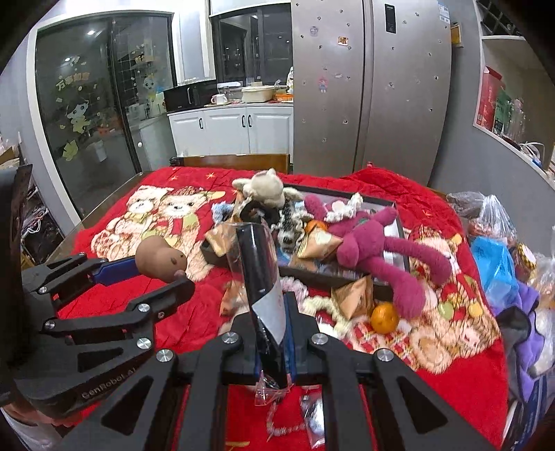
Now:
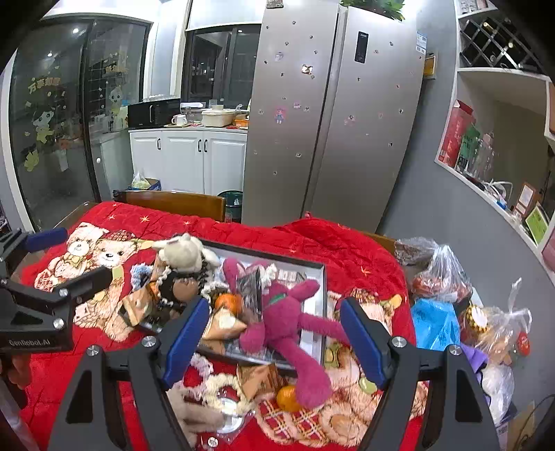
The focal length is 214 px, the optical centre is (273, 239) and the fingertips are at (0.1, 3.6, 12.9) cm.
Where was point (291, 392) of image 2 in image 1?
[386, 308]
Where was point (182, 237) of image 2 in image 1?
[268, 172]
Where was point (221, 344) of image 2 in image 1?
[316, 264]
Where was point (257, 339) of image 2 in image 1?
[355, 249]
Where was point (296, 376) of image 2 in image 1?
[389, 292]
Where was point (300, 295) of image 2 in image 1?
[383, 219]
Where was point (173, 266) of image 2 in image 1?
[260, 198]
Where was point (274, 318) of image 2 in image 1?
[364, 235]
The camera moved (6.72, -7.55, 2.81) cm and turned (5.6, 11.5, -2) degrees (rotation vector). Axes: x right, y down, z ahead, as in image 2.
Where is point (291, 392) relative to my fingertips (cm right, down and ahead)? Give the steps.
Match in image 1: (386, 308)
Lens distortion: too large to triangulate
Estimated depth ~ 21.3 cm
Right of the camera ~ 2.2 cm
Down from the camera ~ 18.7 cm
Offset = (right, down, depth) - fingertips = (2.2, 18.7, 21.3) - (0.1, 3.6, 12.9) = (2.1, 15.1, 8.4) cm
Would the fingertips close on that exact spot? no
